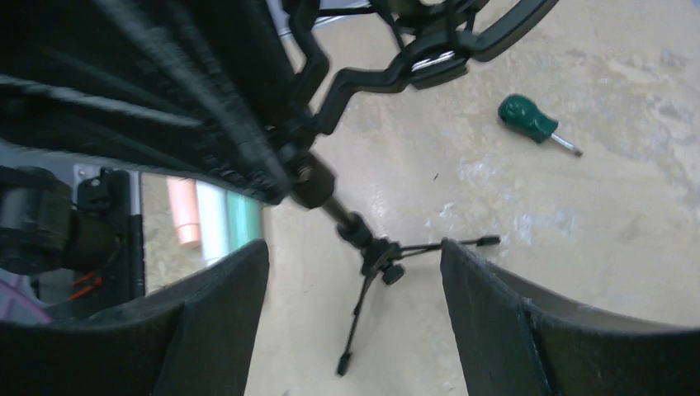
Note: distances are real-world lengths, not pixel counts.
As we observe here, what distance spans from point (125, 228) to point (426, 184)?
362 mm

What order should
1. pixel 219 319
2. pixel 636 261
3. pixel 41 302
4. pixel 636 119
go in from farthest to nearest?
pixel 41 302, pixel 636 119, pixel 636 261, pixel 219 319

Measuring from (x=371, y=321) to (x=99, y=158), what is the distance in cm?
30.0

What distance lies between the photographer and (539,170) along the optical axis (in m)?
0.38

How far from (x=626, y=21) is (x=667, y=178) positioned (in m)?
0.20

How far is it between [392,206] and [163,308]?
1.069ft

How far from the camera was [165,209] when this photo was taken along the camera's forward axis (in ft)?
1.45

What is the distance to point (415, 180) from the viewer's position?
397 mm

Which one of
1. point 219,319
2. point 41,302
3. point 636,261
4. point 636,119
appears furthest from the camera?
point 41,302

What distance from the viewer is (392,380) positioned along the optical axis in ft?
1.10

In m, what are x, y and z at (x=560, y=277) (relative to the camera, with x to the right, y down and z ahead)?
(0.193, 0.071, 0.338)

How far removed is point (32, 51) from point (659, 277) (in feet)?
1.44

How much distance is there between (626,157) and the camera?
14.35 inches

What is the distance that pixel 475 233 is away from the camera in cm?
36.6

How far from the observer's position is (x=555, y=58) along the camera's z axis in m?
0.42

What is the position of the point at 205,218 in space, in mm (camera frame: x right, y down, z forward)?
(-167, 17, 395)

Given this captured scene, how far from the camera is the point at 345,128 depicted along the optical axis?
0.43 m

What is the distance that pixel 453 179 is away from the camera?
389mm

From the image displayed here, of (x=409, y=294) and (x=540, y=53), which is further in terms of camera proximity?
(x=540, y=53)

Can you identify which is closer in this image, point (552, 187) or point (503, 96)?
point (552, 187)

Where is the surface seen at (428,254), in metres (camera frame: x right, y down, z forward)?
(0.074, 0.053, 0.368)

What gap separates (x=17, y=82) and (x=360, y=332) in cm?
32.5
